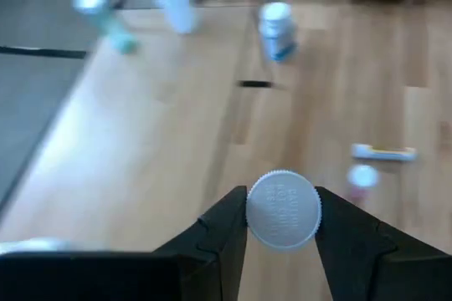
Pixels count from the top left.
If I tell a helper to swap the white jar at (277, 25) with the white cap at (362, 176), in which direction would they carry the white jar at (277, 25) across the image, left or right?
right
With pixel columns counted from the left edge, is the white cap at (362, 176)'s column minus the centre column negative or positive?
positive
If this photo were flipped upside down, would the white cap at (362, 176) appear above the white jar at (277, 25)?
yes
